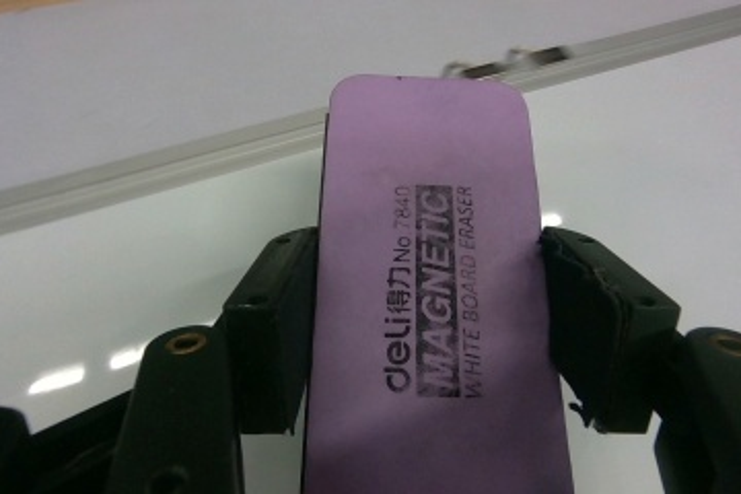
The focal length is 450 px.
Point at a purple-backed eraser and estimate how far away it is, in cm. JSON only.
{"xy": [437, 402], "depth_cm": 7.8}
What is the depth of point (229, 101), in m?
0.19
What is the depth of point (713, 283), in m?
0.16
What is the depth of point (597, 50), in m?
0.20
